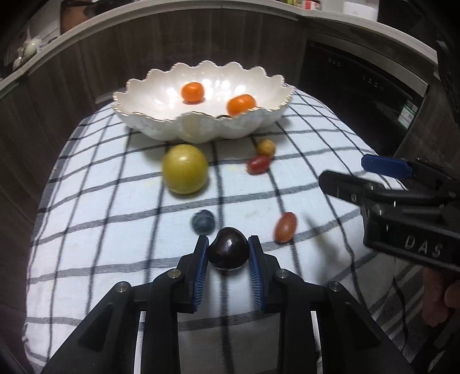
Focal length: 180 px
Reading the picture like a line of English text, which of the blurred red grape at 285,226 or the yellow-green fruit at 185,169 would you reach last? -> The blurred red grape
In standard image coordinates, where y grows downward, which of the small tan fruit at 266,147 or the blueberry has the larger y value? -> The blueberry
Suppose the blueberry gets towed away from the blurred red grape at 285,226. Which side of the blueberry is at the back, left or right? -> Right
In standard image coordinates, where y grows downward, which of the dark plum or the small tan fruit at 266,147 has the smaller y value? -> The small tan fruit
